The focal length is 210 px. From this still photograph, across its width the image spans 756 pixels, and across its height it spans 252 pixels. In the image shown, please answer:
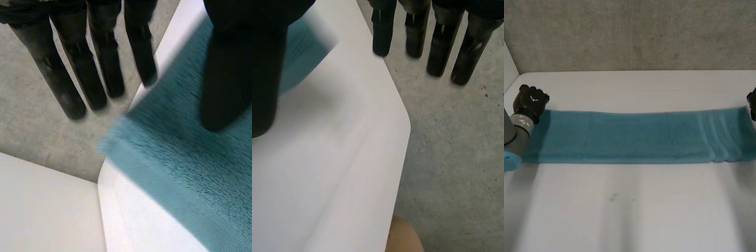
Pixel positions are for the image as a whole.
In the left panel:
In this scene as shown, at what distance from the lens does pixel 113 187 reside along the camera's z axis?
1.352 feet

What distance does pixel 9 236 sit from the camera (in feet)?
0.932

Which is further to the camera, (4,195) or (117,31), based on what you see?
(117,31)

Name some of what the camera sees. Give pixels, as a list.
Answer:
- towel [220,178]

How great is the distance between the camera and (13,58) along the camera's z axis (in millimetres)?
465

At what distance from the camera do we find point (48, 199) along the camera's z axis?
0.397 meters

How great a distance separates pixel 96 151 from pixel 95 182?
0.089 m

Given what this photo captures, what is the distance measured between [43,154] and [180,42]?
409mm

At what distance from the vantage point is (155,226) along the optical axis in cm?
23.4

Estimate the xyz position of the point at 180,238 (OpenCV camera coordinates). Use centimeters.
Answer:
(5.1, 10.6, 19.0)

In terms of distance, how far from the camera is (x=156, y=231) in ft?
0.747

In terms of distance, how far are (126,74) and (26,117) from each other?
0.261m

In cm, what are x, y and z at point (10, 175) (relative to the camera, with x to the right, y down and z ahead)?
(-23.1, 10.0, 42.1)

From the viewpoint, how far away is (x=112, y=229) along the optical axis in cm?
33.7

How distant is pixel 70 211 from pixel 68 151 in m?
0.178

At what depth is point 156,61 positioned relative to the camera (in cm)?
48.0

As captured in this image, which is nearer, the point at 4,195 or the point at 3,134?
the point at 4,195
